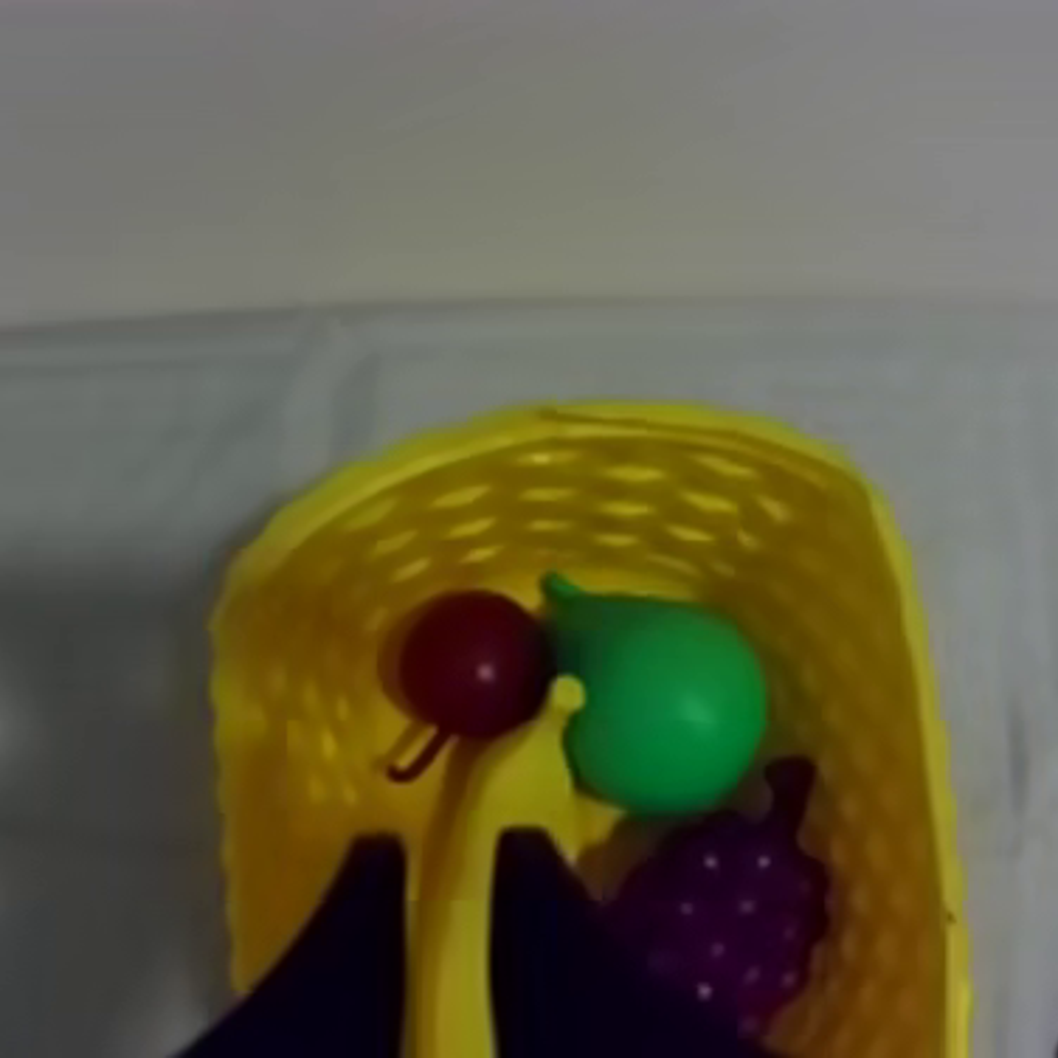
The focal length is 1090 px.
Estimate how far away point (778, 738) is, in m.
0.328
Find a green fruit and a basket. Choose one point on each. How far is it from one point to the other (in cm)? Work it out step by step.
Green fruit: at (662, 662), depth ~ 31.8 cm
Basket: at (673, 502), depth ~ 32.3 cm
Offset across the image ~ 4.8 cm
Depth offset = 32.3 - 31.8 = 0.5 cm
Distance = sqrt(offset across the image**2 + depth offset**2) = sqrt(4.8**2 + 0.5**2) = 4.8 cm
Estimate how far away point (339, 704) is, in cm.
33.1
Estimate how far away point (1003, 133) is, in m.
0.315
